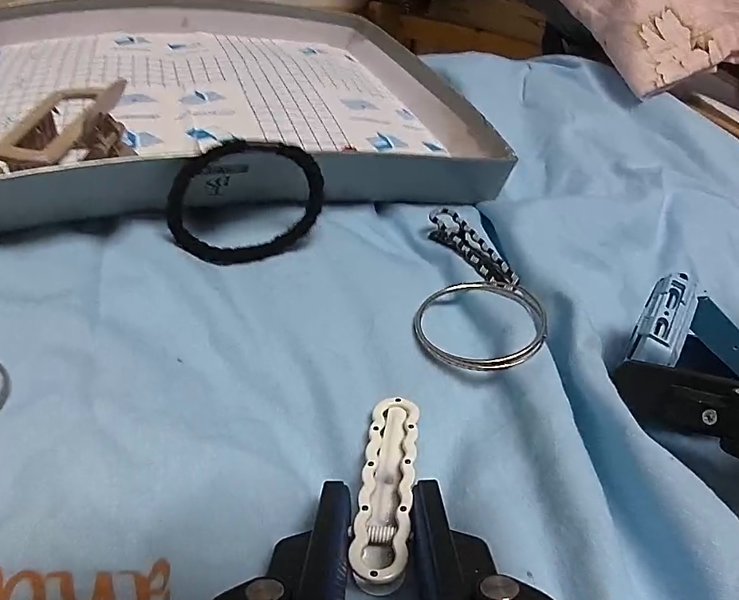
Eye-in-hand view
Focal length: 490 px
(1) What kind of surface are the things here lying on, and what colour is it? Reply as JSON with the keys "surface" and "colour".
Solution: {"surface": "cloth", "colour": "light blue"}
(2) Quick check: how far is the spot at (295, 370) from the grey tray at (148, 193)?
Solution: 9.5 cm
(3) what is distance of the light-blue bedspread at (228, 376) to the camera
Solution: 13.3 cm
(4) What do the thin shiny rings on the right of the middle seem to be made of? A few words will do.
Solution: Silvery metal
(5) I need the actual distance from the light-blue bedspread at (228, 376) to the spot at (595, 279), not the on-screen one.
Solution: 14.8 cm
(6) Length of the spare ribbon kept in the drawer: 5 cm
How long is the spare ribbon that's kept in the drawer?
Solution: The spare ribbon in the drawer is 5 cm long.
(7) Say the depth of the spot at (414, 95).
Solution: 33.7 cm
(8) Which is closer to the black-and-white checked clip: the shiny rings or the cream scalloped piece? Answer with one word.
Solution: Rings
